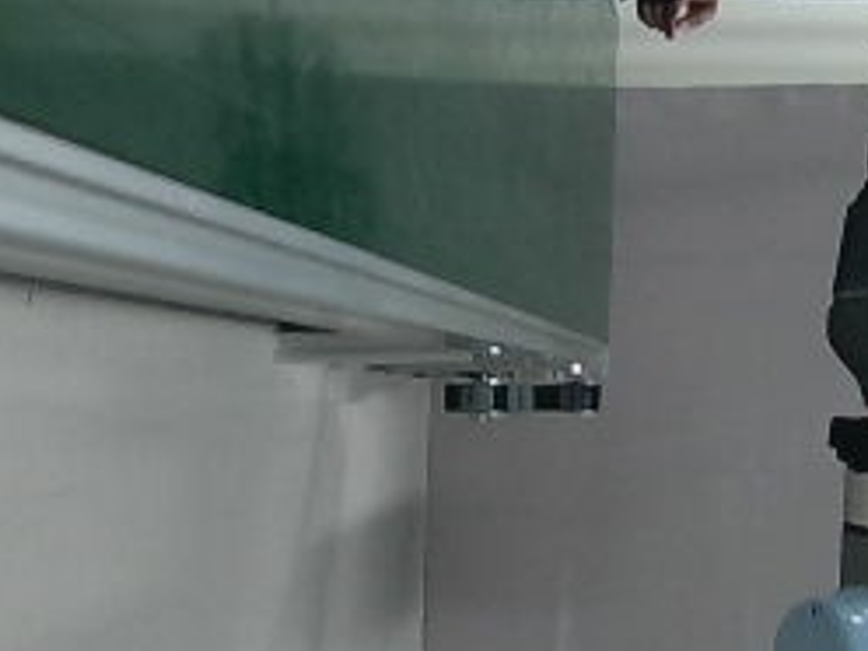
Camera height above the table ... 0.135 meters
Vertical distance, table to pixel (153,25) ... 0.000 meters
